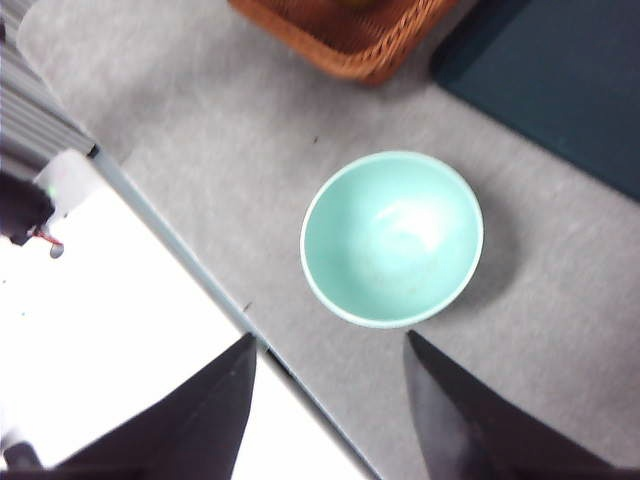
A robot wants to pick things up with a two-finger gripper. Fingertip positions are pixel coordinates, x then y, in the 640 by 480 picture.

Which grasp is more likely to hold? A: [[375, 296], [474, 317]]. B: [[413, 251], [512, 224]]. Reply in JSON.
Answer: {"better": "B", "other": "slips"}

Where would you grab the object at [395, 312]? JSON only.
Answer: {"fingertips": [[429, 221], [480, 191]]}

